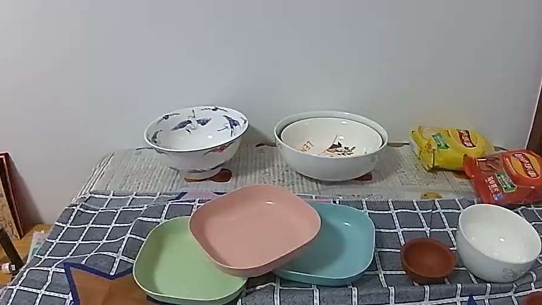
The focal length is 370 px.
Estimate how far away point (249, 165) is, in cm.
66.4
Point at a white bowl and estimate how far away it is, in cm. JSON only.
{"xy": [499, 245], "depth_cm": 45.3}
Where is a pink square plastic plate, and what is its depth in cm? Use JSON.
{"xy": [252, 229], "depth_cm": 46.6}
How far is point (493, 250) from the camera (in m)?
0.454
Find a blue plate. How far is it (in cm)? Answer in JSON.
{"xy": [339, 254], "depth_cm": 47.2}
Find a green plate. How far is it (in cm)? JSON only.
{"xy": [172, 267], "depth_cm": 44.4}
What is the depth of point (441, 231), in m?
0.509
